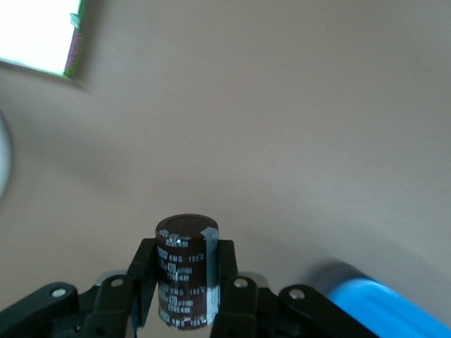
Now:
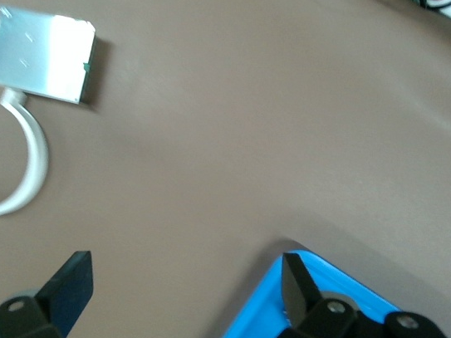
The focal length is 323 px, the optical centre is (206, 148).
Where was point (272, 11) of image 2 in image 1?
out of view
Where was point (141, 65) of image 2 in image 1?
[154, 25]
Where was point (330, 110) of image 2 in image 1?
[401, 100]
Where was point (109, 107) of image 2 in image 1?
[105, 84]
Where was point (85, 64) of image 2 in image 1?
[73, 15]
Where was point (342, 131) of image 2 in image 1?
[413, 128]
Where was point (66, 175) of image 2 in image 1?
[39, 181]
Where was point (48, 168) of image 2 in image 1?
[11, 170]
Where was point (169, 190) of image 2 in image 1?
[191, 202]
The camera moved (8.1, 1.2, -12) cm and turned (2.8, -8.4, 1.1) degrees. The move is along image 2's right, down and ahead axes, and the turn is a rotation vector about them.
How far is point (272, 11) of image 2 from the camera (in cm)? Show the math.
Match in image 1: out of view, so can't triangulate
Estimated depth ~ 41.8 cm
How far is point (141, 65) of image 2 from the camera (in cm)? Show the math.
Match in image 1: (154, 25)
Lens distortion: small
Corrected for the turn = (154, 25) rotated by (-2.8, 8.4, -1.1) degrees = (200, 45)
Parallax in x = 200 - 141 = 59 px
Pixels from centre = 200 - 206 = -6 px
Depth = (focal length * move right - pixels from centre * move ahead) / parallax = (323 * 8.1 - (-6) * (-12)) / 59 = (2616.3 - 72) / 59 = 2544.3 / 59 = 43.1 cm
